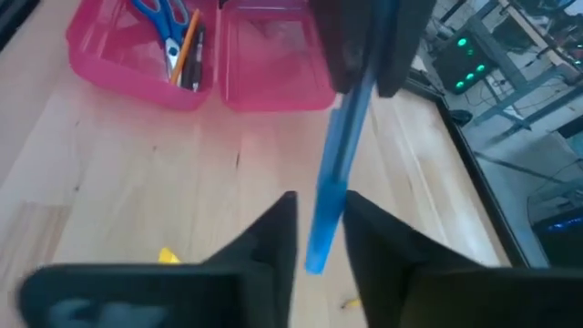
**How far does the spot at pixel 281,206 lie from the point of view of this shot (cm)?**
Approximately 9.5 cm.

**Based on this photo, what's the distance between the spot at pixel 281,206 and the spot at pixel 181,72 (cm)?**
Approximately 31.3 cm.

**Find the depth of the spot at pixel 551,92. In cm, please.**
Approximately 287.9 cm.

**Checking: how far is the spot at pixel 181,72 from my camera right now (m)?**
Approximately 0.353 m.

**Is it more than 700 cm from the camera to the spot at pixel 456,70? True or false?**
False.

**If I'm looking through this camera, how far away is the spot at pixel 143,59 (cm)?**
Approximately 34.6 cm.

